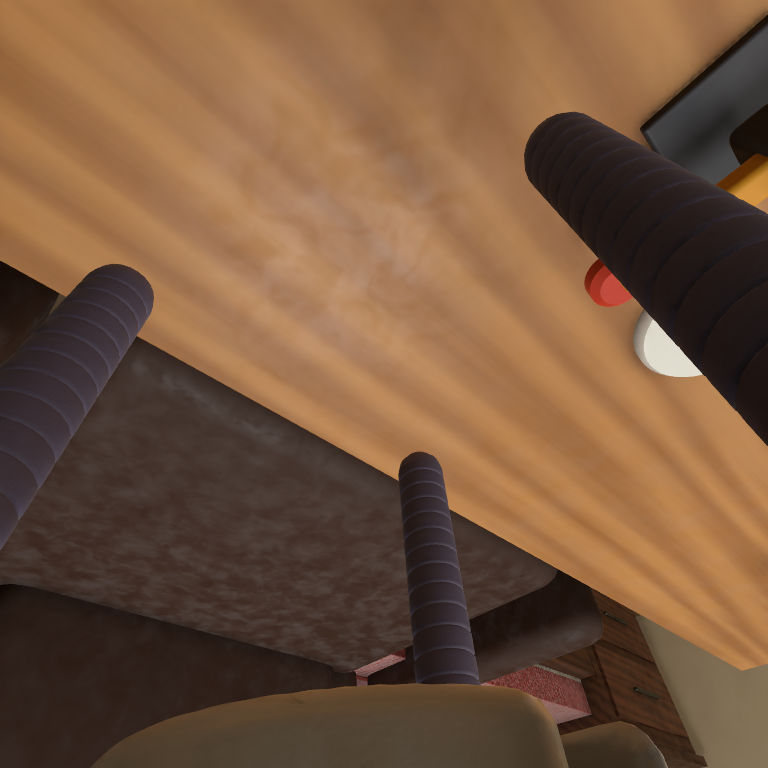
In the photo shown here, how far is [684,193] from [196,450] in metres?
0.69

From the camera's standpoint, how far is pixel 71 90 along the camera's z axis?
225mm

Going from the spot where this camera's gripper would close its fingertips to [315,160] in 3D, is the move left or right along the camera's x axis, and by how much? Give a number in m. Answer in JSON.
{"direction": "left", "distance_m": 0.032}

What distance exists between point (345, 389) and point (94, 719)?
933 mm

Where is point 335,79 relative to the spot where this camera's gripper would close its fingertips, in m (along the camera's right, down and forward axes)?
(-0.018, -0.132, 0.088)

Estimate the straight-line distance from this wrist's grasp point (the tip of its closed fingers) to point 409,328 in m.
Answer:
0.19

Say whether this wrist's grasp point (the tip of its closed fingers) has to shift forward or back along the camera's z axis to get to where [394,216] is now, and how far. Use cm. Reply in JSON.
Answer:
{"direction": "forward", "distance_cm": 13.4}

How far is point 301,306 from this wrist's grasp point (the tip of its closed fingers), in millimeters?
181

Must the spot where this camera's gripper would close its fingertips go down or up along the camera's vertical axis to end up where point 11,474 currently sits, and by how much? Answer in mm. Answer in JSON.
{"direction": "down", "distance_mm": 33}

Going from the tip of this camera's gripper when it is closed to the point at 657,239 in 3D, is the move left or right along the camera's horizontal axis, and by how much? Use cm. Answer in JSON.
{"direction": "right", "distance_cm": 4.1}

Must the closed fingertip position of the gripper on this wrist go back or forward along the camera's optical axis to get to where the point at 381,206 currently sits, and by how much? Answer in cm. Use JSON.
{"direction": "forward", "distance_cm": 13.0}

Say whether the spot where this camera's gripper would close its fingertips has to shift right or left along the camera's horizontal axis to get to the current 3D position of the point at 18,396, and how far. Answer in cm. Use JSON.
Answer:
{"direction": "left", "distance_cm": 5.8}

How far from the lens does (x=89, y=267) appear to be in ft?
0.94

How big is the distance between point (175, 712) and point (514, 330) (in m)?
1.07

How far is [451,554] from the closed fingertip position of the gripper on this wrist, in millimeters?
77

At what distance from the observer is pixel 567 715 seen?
5.846 feet

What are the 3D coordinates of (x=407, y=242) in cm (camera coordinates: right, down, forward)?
(1.5, -8.8, 28.4)

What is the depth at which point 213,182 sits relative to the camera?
0.840ft

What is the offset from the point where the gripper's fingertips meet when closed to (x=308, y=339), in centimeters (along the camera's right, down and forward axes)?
(-4.8, -1.3, 18.9)

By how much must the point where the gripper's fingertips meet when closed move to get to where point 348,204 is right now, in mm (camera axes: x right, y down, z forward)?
(-15, -86, 128)
